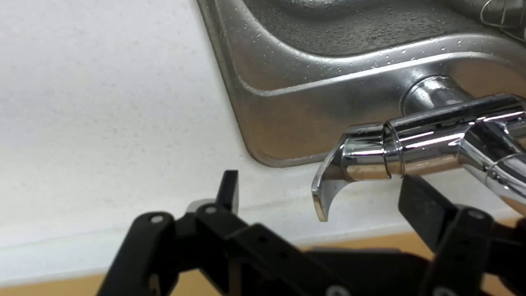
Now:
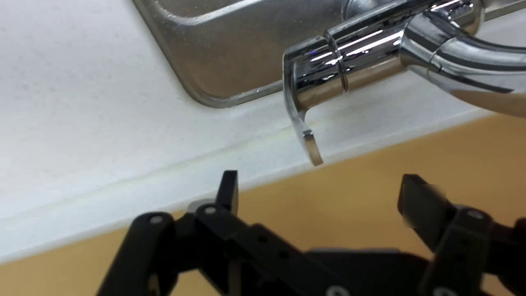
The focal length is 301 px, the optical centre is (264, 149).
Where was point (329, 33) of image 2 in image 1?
[392, 124]
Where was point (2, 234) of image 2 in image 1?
[53, 252]
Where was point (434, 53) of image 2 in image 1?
[495, 164]
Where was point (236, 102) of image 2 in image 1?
[289, 164]
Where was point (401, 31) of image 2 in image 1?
[459, 134]
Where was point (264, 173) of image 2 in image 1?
[306, 235]
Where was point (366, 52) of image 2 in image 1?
[422, 147]
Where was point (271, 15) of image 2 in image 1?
[334, 96]
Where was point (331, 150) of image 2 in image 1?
[374, 223]
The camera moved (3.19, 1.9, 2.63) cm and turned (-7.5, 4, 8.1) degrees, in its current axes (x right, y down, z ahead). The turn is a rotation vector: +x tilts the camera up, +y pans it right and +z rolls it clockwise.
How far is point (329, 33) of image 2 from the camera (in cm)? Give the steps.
Match in image 1: (392, 124)
Lens distortion: small
With the camera's turn undone = (392, 124) rotated by (7.5, -4, -8.1) degrees = (363, 69)
Parallax in y = 69 − 33 = 36 px
Pixels from centre = 69 − 149 = -80 px
Depth = (focal length × move down − pixels from centre × move ahead) ÷ parallax = (301 × 1.9 − (-80) × 2.63) ÷ 36 = (571.9 − (-210.4)) ÷ 36 = 782.3 ÷ 36 = 21.7 cm
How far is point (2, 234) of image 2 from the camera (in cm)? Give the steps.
Match in image 1: (53, 252)
Lens distortion: small
With the camera's turn undone = (53, 252) rotated by (7.5, -4, -8.1) degrees = (44, 244)
Parallax in x = 44 − 2 = 42 px
Pixels from centre = 44 − 264 = -220 px
Depth = (focal length × move right − pixels from centre × move ahead) ÷ parallax = (301 × 3.19 − (-220) × 2.63) ÷ 42 = (960.19 − (-578.6)) ÷ 42 = 1538.79 ÷ 42 = 36.6 cm
